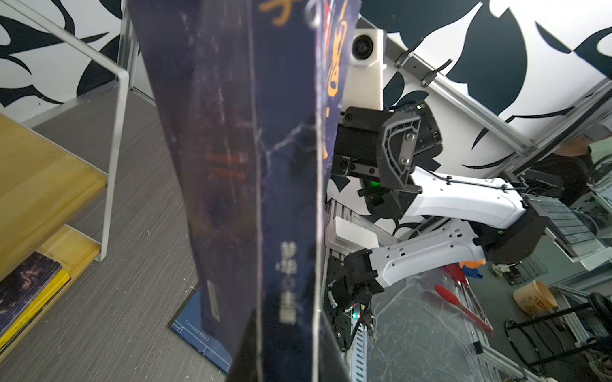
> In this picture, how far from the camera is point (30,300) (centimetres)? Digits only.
31.6
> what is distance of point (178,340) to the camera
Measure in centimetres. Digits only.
45.1
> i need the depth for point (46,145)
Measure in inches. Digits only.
11.9
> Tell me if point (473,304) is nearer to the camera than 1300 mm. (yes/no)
yes
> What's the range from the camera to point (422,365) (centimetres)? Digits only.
70.9
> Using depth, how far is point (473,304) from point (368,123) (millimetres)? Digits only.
958
